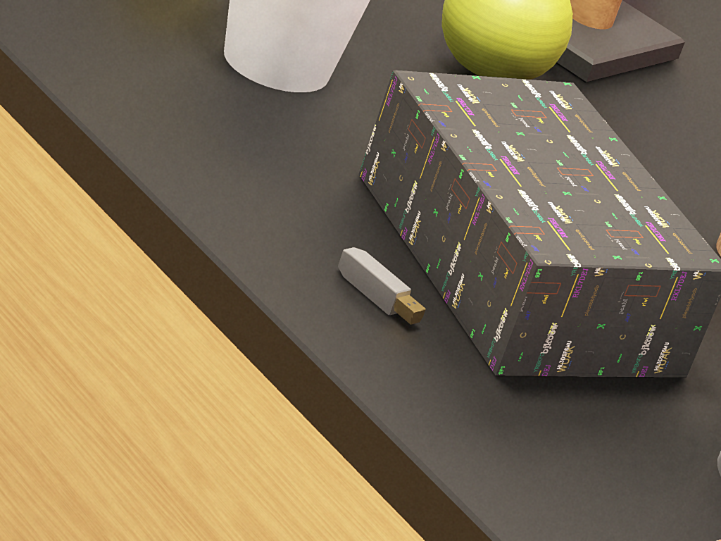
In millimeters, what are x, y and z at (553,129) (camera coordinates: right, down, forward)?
(93, -68, 1242)

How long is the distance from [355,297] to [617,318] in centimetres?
12.0

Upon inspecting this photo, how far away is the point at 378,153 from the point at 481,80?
0.062 meters

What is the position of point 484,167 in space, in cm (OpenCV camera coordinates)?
(5.7, -4.8, 118.7)

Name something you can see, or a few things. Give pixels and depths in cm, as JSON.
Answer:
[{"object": "plug", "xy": [379, 284], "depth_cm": 117.2}]

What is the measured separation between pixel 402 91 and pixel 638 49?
274mm

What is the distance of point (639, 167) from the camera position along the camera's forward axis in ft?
4.049

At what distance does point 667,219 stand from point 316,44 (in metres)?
0.224

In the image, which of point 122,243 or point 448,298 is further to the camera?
point 122,243

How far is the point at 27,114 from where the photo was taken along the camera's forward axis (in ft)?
4.185

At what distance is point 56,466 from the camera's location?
2301 mm

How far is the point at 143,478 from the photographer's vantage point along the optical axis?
7.621 ft

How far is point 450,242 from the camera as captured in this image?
1.193 metres

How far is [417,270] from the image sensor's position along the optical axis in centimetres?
121.5

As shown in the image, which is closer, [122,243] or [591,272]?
[591,272]

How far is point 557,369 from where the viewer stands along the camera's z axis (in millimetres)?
1166

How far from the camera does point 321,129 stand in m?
1.309

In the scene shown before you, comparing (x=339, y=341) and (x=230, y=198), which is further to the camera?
(x=230, y=198)
